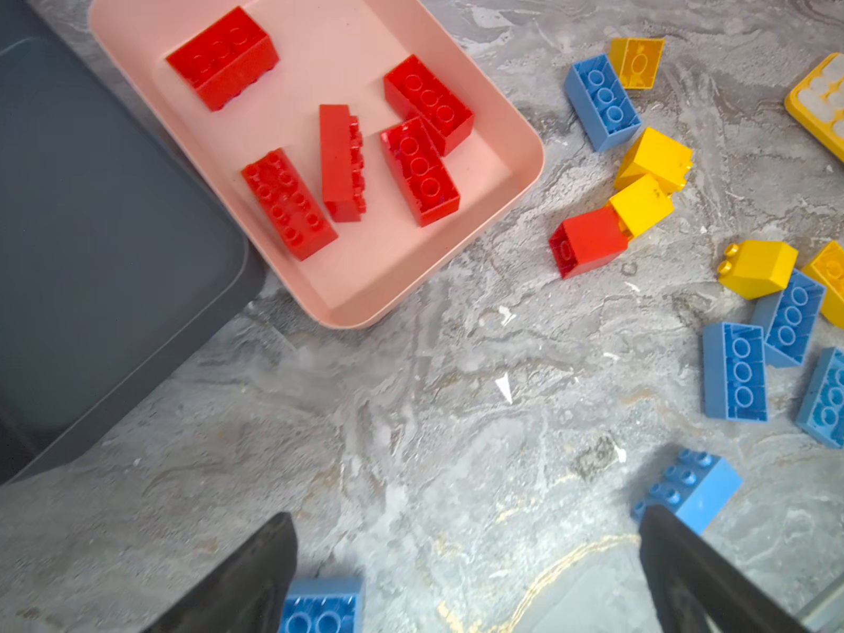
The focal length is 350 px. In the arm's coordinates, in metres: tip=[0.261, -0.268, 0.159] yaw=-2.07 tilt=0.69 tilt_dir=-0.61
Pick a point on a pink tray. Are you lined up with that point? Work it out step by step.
Pink tray: pixel (339, 40)
Going straight down, the gripper lands at: (444, 460)
Error right in the picture ≈ -0.087 m
Error up in the picture ≈ 0.302 m
Picture right, in the arm's axes = (cos(yaw), sin(yaw)) = (cos(-2.07), sin(-2.07)) = (-0.479, -0.878)
Picture up, in the arm's axes = (-sin(yaw), cos(yaw)) = (0.878, -0.479)
Move = error right * picture right + error up * picture up = -0.087 * (-0.479, -0.878) + 0.302 * (0.878, -0.479) = (0.307, -0.068) m
Goal = tip + move = (0.261, -0.268) + (0.307, -0.068) = (0.568, -0.336) m
Distance to move = sqrt(0.307^2 + (-0.068)^2) = 0.314 m
Lined up (within 0.02 m)? 0.314 >= 0.02, so no
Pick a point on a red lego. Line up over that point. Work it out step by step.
Red lego: pixel (223, 60)
Going straight down, the gripper lands at: (444, 460)
Error right in the picture ≈ -0.157 m
Error up in the picture ≈ 0.255 m
Picture right, in the arm's axes = (cos(yaw), sin(yaw)) = (cos(-2.07), sin(-2.07)) = (-0.479, -0.878)
Picture up, in the arm's axes = (-sin(yaw), cos(yaw)) = (0.878, -0.479)
Move = error right * picture right + error up * picture up = -0.157 * (-0.479, -0.878) + 0.255 * (0.878, -0.479) = (0.299, 0.016) m
Goal = tip + move = (0.261, -0.268) + (0.299, 0.016) = (0.560, -0.252) m
Distance to move = sqrt(0.299^2 + 0.016^2) = 0.299 m
Lined up before the move (within 0.02 m)? 0.299 >= 0.02, so no
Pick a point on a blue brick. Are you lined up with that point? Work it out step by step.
Blue brick: pixel (596, 93)
Going straight down, the gripper lands at: (444, 460)
Error right in the picture ≈ 0.117 m
Error up in the picture ≈ 0.260 m
Picture right, in the arm's axes = (cos(yaw), sin(yaw)) = (cos(-2.07), sin(-2.07)) = (-0.479, -0.878)
Picture up, in the arm's axes = (-sin(yaw), cos(yaw)) = (0.878, -0.479)
Move = error right * picture right + error up * picture up = 0.117 * (-0.479, -0.878) + 0.260 * (0.878, -0.479) = (0.172, -0.227) m
Goal = tip + move = (0.261, -0.268) + (0.172, -0.227) = (0.433, -0.495) m
Distance to move = sqrt(0.172^2 + (-0.227)^2) = 0.285 m
Lined up (within 0.02 m)? 0.285 >= 0.02, so no
